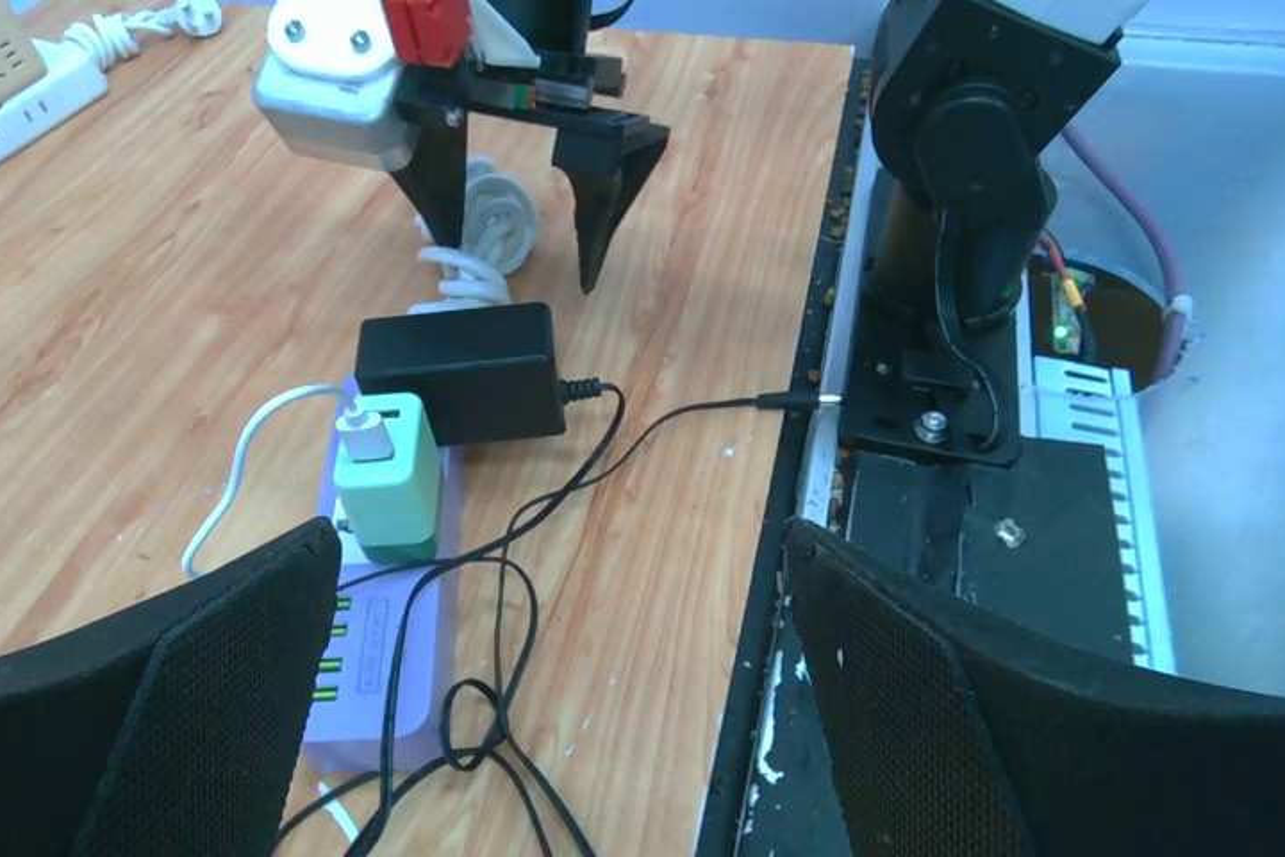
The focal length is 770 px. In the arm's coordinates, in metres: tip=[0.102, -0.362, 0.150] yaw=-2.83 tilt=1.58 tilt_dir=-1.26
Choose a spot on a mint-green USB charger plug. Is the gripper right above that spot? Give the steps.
Mint-green USB charger plug: pixel (389, 490)
Spot straight below the gripper: (603, 766)
Error right in the picture ≈ -0.060 m
Error up in the picture ≈ 0.058 m
Picture right, in the arm's axes = (cos(yaw), sin(yaw)) = (cos(-2.83), sin(-2.83)) = (-0.952, -0.307)
Picture up, in the arm's axes = (-sin(yaw), cos(yaw)) = (0.307, -0.952)
Move = error right × picture right + error up × picture up = -0.060 × (-0.952, -0.307) + 0.058 × (0.307, -0.952) = (0.075, -0.037) m
Target = tip + move = (0.102, -0.362) + (0.075, -0.037) = (0.177, -0.399) m
Distance to move = √(0.075² + (-0.037)²) = 0.084 m
Lined up (within 0.02 m)? 0.084 ≥ 0.02, so no
